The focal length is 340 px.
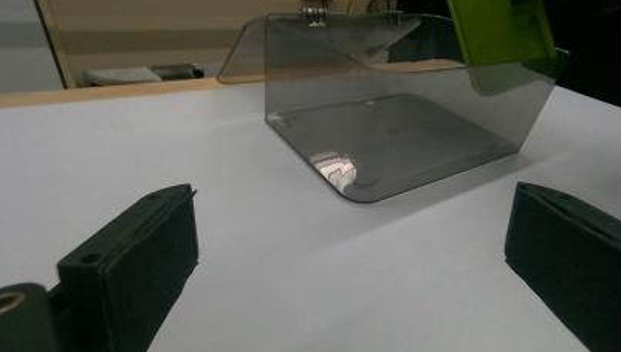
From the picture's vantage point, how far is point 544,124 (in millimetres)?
407

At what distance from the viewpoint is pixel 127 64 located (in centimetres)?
124.0

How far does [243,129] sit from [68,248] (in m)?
0.176

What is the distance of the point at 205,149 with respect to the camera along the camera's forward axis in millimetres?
289

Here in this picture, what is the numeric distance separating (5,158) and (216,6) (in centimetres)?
121.2

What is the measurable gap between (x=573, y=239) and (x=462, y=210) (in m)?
0.188

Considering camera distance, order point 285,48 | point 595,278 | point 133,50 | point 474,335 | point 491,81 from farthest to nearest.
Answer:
1. point 133,50
2. point 285,48
3. point 491,81
4. point 474,335
5. point 595,278

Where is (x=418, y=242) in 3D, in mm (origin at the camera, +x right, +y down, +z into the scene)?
(71, 44, 218)

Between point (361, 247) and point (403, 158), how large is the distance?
0.073 metres

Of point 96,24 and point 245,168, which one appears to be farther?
point 96,24

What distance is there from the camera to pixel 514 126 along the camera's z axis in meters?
0.300

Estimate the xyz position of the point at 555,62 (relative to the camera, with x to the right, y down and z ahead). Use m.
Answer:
(0.205, -0.095, 0.277)

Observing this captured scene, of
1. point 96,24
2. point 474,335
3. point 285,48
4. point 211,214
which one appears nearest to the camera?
point 474,335

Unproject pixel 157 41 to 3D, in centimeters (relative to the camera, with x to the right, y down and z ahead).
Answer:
(-56.7, -49.9, 124.6)

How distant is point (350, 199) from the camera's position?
0.247 metres

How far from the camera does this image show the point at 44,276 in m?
0.173

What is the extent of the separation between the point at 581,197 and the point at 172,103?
396 millimetres

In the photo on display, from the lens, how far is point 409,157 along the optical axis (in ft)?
0.798

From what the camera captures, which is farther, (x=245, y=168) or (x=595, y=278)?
(x=245, y=168)

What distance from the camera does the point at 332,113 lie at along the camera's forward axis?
237 mm

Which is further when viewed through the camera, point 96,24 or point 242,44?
point 96,24

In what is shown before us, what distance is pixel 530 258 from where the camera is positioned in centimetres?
8.4

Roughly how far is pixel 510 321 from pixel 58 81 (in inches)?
55.87
